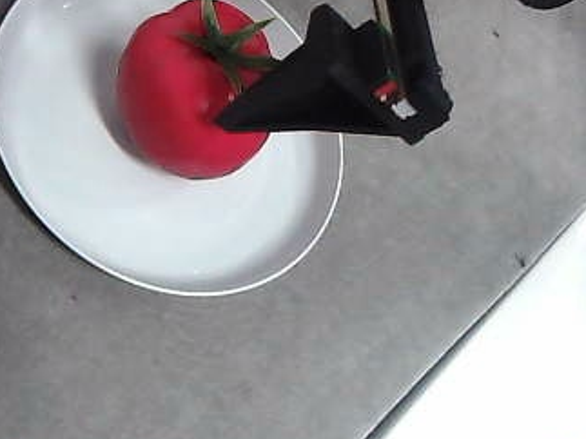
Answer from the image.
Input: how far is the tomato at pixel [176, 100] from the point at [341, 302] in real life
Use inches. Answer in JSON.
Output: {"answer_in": 5.8}
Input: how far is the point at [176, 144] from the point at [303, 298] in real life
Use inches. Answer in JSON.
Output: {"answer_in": 4.4}
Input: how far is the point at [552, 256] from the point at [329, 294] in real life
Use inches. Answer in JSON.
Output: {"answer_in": 6.7}
